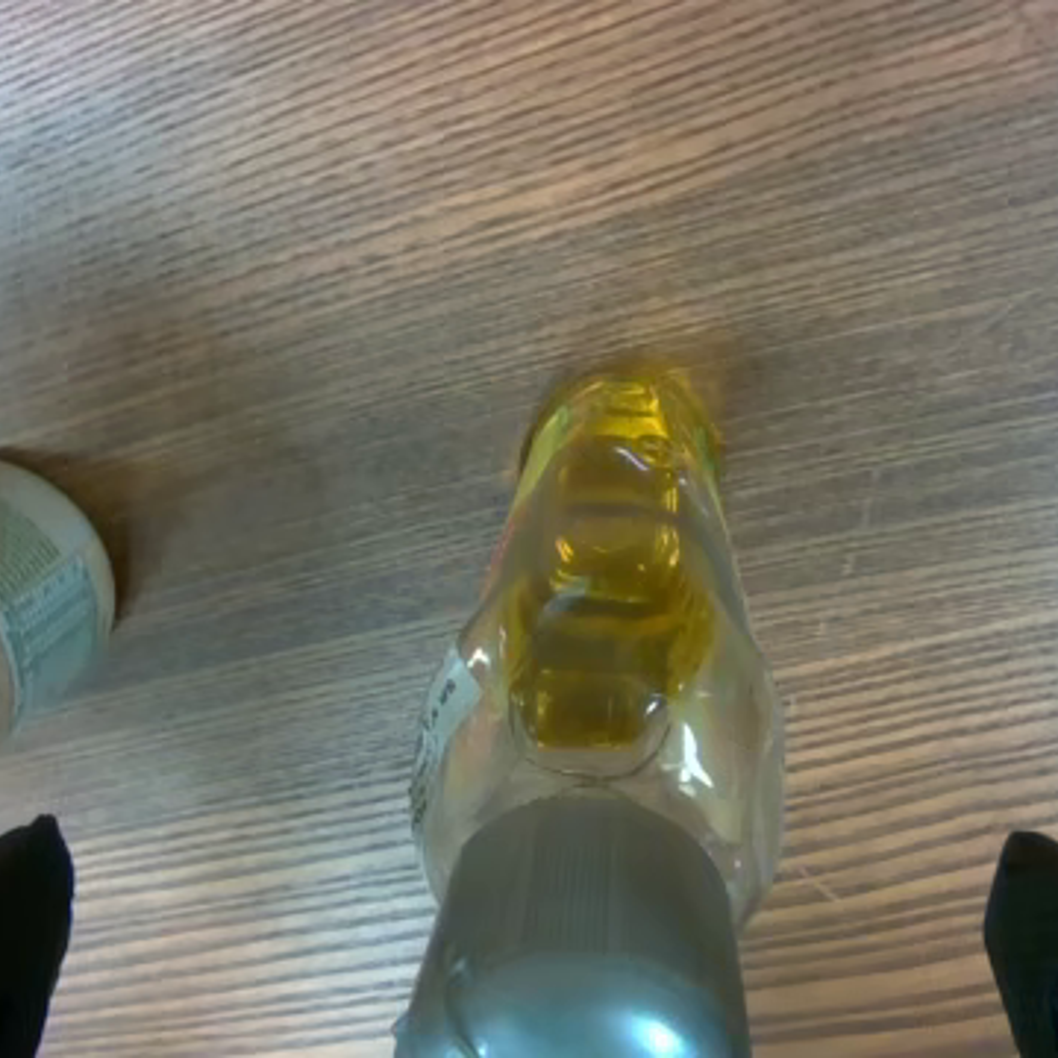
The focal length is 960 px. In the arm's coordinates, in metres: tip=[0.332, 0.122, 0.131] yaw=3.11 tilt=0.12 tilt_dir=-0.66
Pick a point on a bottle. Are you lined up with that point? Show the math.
Bottle: at (592, 794)
Where the gripper would land: (525, 877)
Gap right in the image ≈ 0.007 m
Gap up in the image ≈ 0.008 m
Image right, in the arm's axes = (cos(yaw), sin(yaw)) = (cos(3.11), sin(3.11)) = (-1.000, 0.032)
Image up, in the arm's axes = (-sin(yaw), cos(yaw)) = (-0.032, -1.000)
Move = gap right · image right + gap up · image up = 0.007 · (-1.000, 0.032) + 0.008 · (-0.032, -1.000) = (-0.007, -0.008) m
New position = tip + move = (0.332, 0.122) + (-0.007, -0.008) = (0.325, 0.114) m
Length of the move = √((-0.007)² + (-0.008)²) = 0.011 m
Lined up (within 0.02 m)? 0.011 < 0.02, so yes
